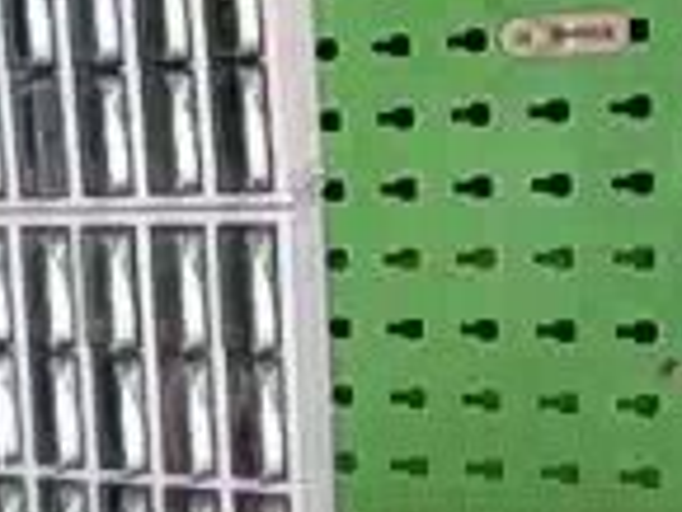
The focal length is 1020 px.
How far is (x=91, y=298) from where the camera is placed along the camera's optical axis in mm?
603

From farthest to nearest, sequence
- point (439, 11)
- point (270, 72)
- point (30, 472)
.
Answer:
point (439, 11), point (30, 472), point (270, 72)

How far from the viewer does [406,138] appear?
722 millimetres

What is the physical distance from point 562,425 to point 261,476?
0.775 ft

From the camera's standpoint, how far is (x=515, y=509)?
0.766 m

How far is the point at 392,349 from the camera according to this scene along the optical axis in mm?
753

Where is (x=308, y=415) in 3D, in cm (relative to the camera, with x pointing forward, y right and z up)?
(64.5, -2.3, -9.7)

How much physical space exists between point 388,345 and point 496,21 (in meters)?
0.237

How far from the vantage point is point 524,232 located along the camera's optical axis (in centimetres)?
72.7

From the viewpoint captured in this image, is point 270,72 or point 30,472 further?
point 30,472

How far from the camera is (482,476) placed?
764 mm

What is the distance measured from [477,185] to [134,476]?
30.5 cm

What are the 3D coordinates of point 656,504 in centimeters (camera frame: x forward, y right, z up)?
(75.4, 20.3, -16.3)

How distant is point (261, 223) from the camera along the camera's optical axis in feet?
1.923

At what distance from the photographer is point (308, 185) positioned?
2.176 feet

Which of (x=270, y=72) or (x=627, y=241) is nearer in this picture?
(x=270, y=72)

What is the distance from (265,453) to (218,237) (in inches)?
5.16

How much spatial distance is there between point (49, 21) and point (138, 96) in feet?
0.237

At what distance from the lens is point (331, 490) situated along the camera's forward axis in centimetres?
75.6

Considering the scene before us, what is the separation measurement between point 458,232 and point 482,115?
0.082 meters

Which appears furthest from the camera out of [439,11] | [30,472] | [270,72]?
[439,11]

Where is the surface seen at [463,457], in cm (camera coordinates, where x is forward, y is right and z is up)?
(76.2, 8.0, -13.9)

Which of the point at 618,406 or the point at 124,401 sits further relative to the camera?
the point at 618,406
